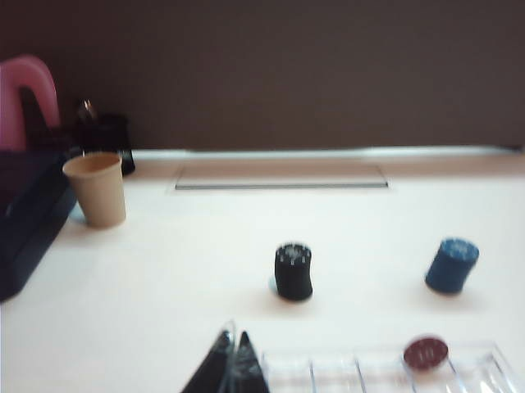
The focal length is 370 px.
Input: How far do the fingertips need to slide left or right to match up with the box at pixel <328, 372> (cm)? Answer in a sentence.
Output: Lining my fingers up with the box at pixel <328, 372> takes a sideways move of 5.9 cm to the right.
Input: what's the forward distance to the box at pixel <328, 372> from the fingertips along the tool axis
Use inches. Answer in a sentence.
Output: The approach depth from the fingertips to the box at pixel <328, 372> is about 5.8 in.
